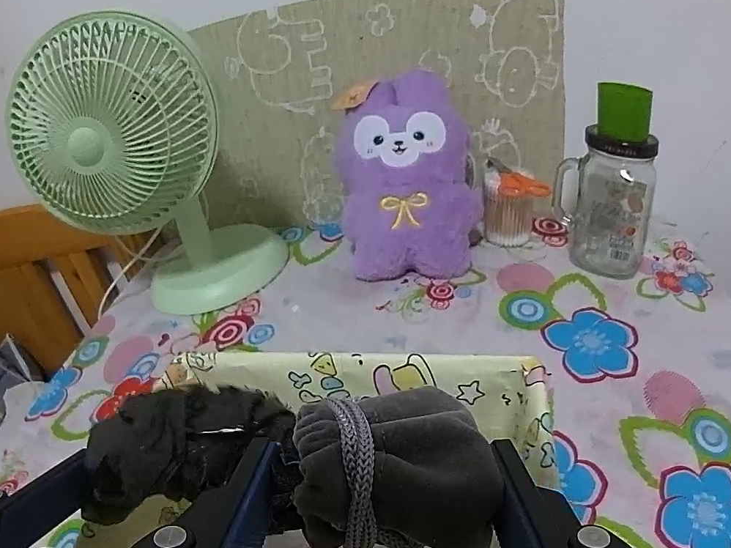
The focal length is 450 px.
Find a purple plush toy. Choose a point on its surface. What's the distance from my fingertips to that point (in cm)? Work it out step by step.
Where the fingertips would meet: pixel (384, 459), depth ≈ 12.9 cm
Purple plush toy: pixel (411, 204), depth ≈ 40.7 cm
Forward = object depth - fingertip depth = 40.7 - 12.9 = 27.8 cm
Right of the fingertips ≈ 2.7 cm
Down from the fingertips ≈ -15.7 cm
Total distance = √(forward² + right² + down²) = √(27.8² + 2.7² + (-15.7)²) = 32.0 cm
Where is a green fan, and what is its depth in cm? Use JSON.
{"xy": [110, 108], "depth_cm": 27.4}
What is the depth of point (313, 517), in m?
0.102
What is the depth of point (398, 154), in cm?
40.4
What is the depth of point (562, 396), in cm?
30.6
